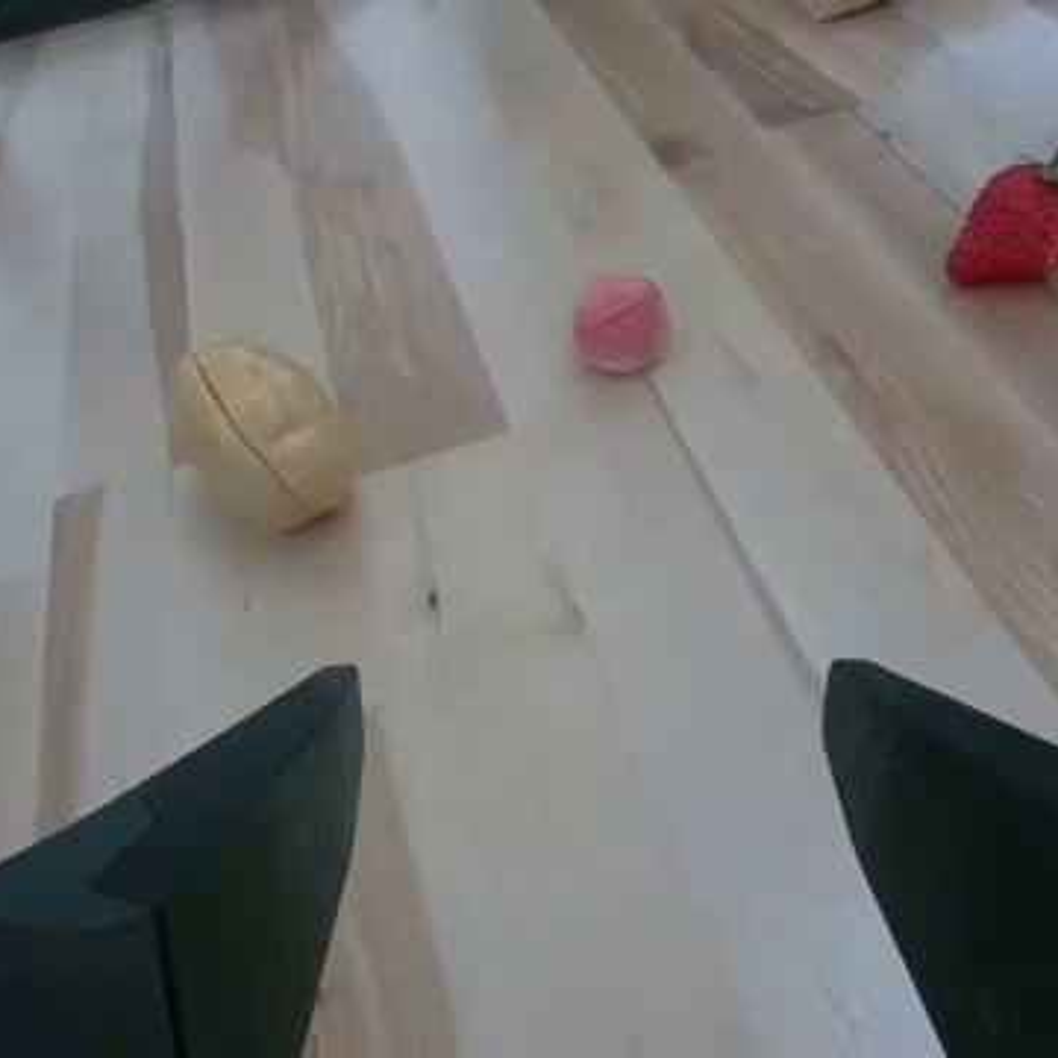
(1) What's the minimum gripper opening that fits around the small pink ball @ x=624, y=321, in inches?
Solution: Approximately 1.1in.
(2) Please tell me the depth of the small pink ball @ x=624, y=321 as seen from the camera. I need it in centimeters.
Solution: Approximately 27.2cm.
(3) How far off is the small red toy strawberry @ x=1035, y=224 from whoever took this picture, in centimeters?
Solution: Approximately 26.6cm.
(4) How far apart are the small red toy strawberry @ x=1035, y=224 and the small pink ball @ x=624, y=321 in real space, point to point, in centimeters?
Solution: Approximately 11.9cm.
